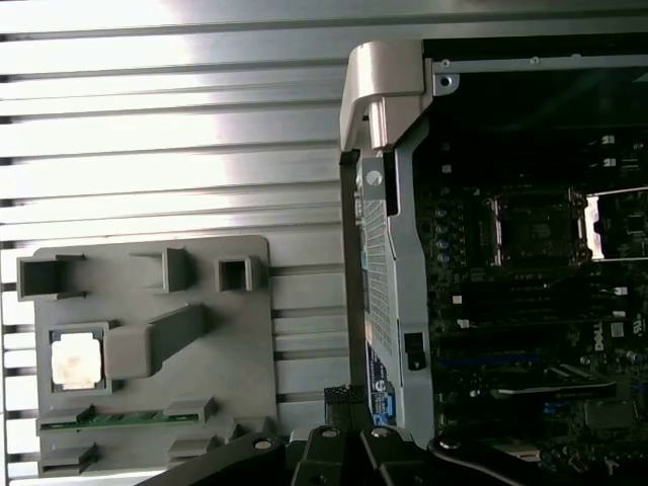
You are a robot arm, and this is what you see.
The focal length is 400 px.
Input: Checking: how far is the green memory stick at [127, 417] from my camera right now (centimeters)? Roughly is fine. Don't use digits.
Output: thirty-six centimetres
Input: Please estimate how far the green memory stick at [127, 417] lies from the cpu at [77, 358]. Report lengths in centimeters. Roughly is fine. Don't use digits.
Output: seven centimetres
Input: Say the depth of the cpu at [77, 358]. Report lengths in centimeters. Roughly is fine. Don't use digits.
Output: thirty-five centimetres
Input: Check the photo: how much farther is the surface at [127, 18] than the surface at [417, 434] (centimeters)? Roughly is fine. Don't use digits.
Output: eighteen centimetres
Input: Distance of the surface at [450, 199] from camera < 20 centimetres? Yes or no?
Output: no
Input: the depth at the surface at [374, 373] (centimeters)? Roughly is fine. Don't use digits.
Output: thirty-six centimetres
